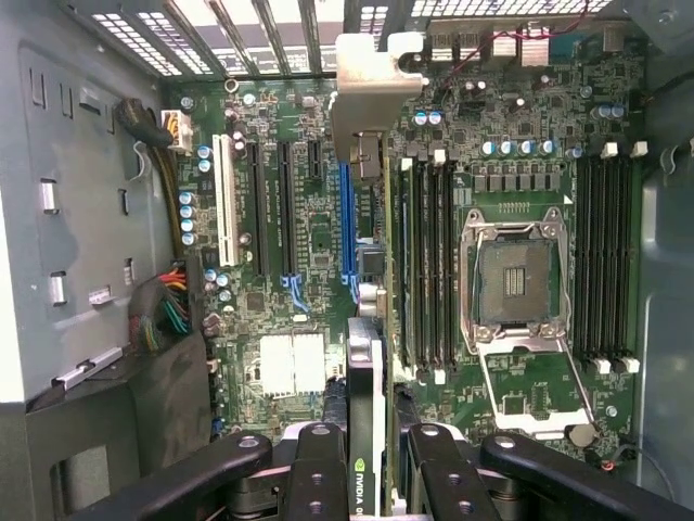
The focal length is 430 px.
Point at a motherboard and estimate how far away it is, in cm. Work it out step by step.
Pixel: (512, 208)
Edge pixels: (183, 237), (637, 249)
Size in the image = √((637 − 183)² + (249 − 237)²) = 454 px
True size ≈ 31.6 cm
Depth = focal length × true size ÷ size in the image = 430 × 31.6 ÷ 454 = 29.9 cm
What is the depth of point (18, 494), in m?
0.155
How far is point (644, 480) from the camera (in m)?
0.306
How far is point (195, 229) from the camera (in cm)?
29.2
